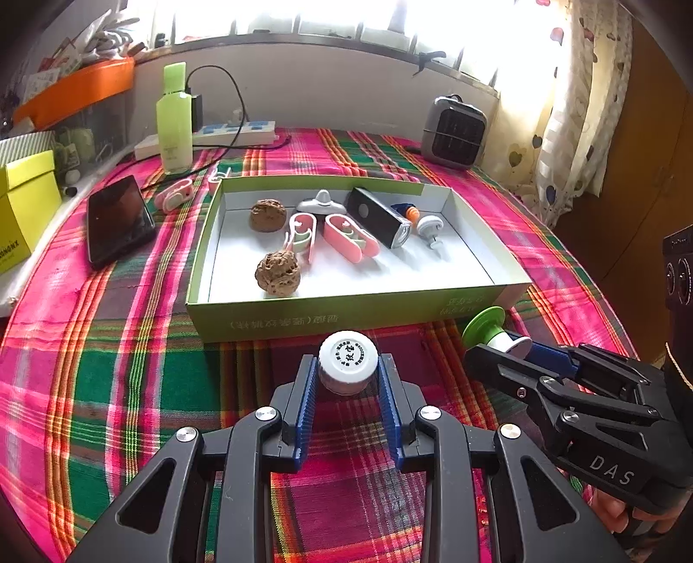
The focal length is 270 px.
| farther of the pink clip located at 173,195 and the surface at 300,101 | the surface at 300,101 |
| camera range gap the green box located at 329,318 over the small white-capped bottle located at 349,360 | 35 mm |
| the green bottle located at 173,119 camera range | 230 mm |
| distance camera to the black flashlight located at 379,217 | 226 mm |
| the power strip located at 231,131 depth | 348 mm |
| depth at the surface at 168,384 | 122 mm |
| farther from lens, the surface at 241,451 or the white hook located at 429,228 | the white hook located at 429,228 |
